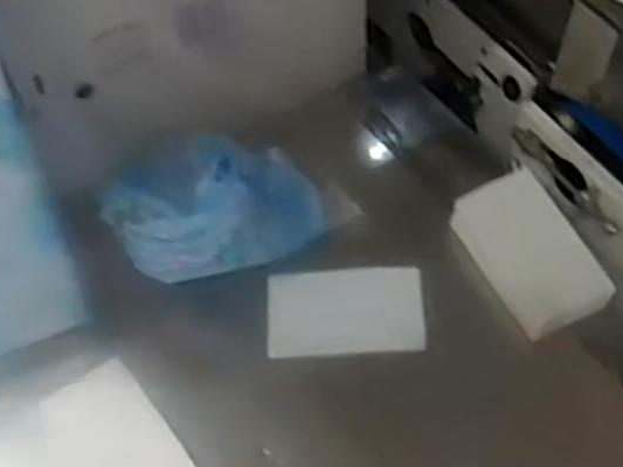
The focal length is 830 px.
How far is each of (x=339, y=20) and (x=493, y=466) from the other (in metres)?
0.49

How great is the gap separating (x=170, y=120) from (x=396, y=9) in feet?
1.19

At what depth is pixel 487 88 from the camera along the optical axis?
95.7 centimetres

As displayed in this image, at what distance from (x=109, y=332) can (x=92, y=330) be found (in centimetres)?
1.5

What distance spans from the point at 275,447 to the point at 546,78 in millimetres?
478

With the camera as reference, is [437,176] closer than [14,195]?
No

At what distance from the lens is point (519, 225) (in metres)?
0.79

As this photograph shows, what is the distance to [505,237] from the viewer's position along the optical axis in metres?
0.80

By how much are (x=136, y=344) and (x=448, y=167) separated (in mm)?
393

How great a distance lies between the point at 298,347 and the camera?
0.81 meters

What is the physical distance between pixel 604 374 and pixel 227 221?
37.9cm

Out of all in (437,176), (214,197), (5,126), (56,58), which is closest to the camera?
(5,126)

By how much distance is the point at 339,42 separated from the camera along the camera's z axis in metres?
0.92

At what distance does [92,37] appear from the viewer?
82.6 cm

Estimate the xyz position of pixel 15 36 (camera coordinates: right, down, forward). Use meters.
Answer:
(-0.274, -0.183, 0.786)

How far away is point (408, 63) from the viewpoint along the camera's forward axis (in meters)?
1.07

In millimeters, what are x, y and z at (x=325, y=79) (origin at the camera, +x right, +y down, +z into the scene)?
(16, -171, 925)

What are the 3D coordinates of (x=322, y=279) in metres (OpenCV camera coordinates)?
(0.011, 0.047, 0.845)

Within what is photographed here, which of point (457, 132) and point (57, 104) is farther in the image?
point (457, 132)

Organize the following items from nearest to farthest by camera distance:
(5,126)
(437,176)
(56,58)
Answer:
(5,126) → (56,58) → (437,176)

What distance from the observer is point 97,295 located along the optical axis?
2.683ft

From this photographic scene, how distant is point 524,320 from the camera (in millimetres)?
786

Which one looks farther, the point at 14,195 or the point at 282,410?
the point at 282,410
